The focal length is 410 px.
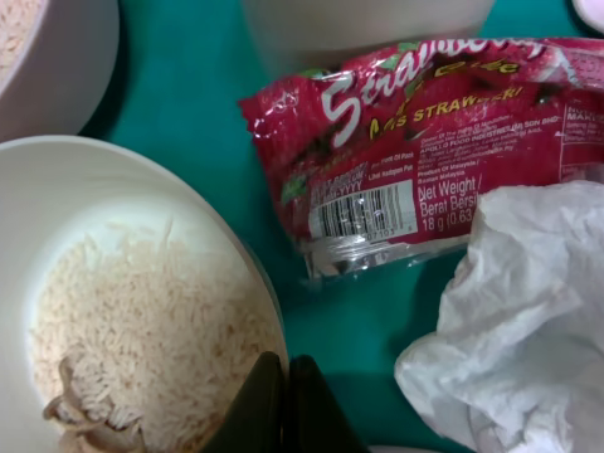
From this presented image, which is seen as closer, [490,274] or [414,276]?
[490,274]

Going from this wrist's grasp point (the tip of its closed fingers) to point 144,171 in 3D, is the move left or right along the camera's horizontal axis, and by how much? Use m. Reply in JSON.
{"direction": "left", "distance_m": 0.039}

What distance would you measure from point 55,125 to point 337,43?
91mm

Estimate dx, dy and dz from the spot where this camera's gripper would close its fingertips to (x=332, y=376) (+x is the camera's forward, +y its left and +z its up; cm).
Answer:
(4.3, -1.5, -1.7)

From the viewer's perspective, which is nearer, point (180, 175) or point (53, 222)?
point (53, 222)

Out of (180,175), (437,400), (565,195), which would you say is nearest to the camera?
(565,195)

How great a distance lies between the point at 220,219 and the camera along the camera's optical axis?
0.118 metres

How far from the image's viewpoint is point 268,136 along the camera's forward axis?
0.091 meters

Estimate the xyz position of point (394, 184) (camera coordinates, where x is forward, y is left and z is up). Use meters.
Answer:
(0.108, -0.024, 0.011)

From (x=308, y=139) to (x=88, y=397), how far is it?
10.6 cm

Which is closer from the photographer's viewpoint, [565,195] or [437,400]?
[565,195]

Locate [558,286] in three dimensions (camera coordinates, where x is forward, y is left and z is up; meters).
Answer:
(0.100, -0.062, -0.014)

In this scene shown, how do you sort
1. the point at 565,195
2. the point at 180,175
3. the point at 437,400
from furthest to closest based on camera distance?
the point at 180,175 > the point at 437,400 > the point at 565,195

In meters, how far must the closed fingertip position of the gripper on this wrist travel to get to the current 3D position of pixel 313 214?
0.040

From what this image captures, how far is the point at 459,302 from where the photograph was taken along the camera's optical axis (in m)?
0.104

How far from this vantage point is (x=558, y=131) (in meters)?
0.104

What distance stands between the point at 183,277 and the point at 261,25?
0.288ft

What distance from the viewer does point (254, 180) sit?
0.140 meters

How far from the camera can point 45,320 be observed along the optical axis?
0.421 ft

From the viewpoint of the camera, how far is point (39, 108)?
0.353 ft

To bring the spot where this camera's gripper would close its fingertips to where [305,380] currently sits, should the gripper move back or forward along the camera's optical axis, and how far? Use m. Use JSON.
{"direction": "back", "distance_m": 0.018}

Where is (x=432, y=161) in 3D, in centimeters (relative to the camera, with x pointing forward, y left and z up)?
(10.7, -3.3, 1.7)

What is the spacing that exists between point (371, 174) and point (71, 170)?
8.1 centimetres

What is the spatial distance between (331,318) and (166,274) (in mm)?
56

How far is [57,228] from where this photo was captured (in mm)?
123

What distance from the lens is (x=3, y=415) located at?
118 millimetres

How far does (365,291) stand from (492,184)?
0.170 ft
